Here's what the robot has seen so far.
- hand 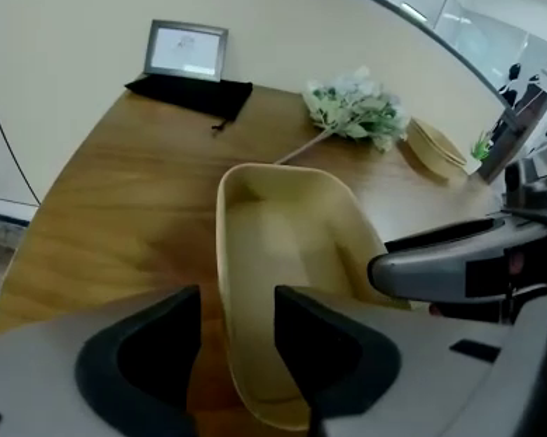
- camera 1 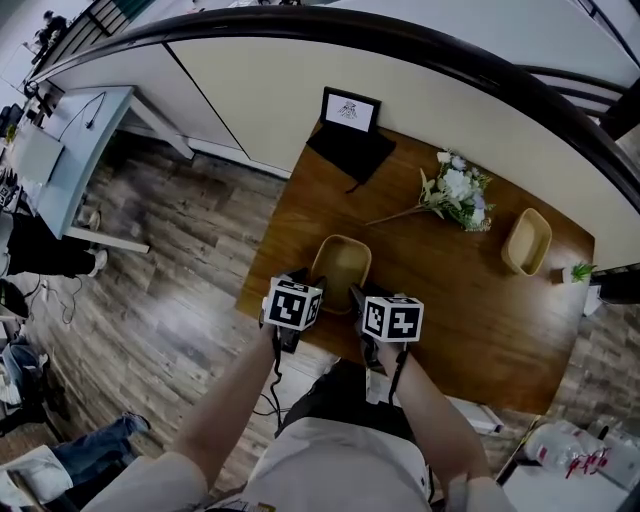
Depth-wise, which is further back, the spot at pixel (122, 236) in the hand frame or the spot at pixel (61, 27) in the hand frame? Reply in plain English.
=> The spot at pixel (61, 27) in the hand frame is further.
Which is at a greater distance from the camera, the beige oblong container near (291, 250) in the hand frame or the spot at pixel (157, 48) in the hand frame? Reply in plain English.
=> Probably the spot at pixel (157, 48) in the hand frame.
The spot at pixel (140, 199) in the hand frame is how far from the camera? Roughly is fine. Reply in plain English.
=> It's about 16 centimetres away.
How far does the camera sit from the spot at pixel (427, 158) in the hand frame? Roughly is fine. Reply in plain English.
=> About 40 centimetres.
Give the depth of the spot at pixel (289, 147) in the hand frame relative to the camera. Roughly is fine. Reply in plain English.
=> 28 centimetres, roughly.
